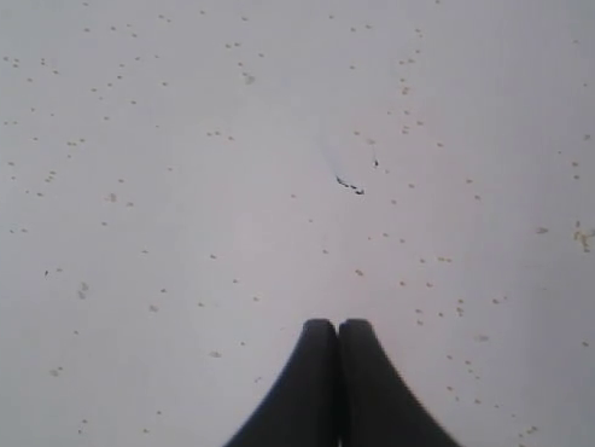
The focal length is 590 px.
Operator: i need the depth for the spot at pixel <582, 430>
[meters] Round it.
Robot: 0.25 meters
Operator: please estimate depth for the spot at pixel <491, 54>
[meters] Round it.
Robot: 0.27 meters
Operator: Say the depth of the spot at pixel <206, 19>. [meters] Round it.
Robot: 0.31 meters
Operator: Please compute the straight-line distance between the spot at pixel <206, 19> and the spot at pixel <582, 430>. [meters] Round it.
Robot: 0.26 meters
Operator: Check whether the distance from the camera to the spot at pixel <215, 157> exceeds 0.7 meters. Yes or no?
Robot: no
